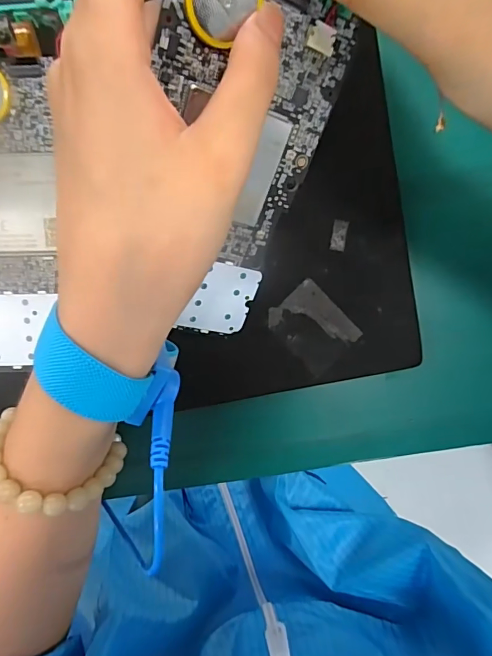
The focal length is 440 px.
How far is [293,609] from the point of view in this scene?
9.81 inches

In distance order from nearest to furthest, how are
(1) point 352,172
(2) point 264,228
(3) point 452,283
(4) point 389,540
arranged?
(2) point 264,228 → (1) point 352,172 → (3) point 452,283 → (4) point 389,540

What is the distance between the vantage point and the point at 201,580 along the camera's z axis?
281mm

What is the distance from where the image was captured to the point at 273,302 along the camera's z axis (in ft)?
0.69

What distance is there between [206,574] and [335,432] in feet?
0.43

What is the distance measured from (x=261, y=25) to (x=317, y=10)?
0.091 feet

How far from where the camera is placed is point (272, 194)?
0.587ft

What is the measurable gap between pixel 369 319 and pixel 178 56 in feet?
0.45

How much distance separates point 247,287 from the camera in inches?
7.76

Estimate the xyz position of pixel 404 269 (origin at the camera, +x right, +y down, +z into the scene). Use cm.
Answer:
(7.6, -2.8, 21.5)

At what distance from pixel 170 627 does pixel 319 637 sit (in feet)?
0.28

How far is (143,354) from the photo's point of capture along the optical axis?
0.13m

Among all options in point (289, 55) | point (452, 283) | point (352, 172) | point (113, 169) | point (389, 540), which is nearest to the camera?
point (113, 169)

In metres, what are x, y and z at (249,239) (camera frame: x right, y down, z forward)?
(0.001, -0.037, 0.186)

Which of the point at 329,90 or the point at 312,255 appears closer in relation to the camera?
the point at 329,90

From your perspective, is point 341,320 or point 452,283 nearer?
point 341,320

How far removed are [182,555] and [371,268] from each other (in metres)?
0.23

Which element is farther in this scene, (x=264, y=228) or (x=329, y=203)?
(x=329, y=203)

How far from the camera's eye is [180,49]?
0.14 metres

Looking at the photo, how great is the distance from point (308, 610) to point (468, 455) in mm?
935

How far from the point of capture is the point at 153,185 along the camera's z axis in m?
0.12

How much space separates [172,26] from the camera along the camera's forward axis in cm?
14.1

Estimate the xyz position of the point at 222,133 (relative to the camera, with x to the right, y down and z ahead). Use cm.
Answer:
(-0.7, -5.3, 12.4)
